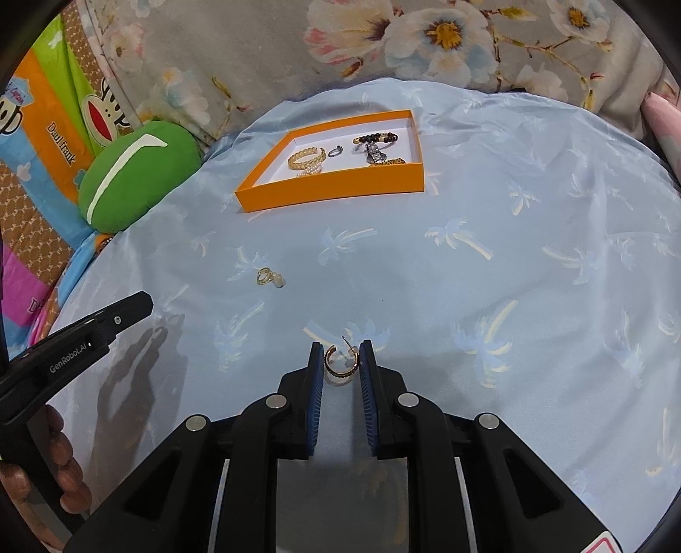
Please tell me the depth of the point at [548, 293] as seen from the camera. A rough figure will do.
The point at [548, 293] sits about 130 millimetres away.
Please determine whether the point at [479, 309] is closer to the camera than the point at [144, 288]. True or false?
True
Depth of the point at [490, 319] from the viewer? A rough figure will do.
It's about 133 millimetres away.
How far is the point at [457, 99] from where the picture was taken? A rough figure will do.
Close to 319 millimetres.
How much farther from the camera is the point at [304, 106] than the point at [161, 350]? A rough figure will do.
Depth difference is 230 millimetres.
Please estimate how far the point at [490, 319] lies from the point at [479, 309]. A rough figure will do.
~10 millimetres
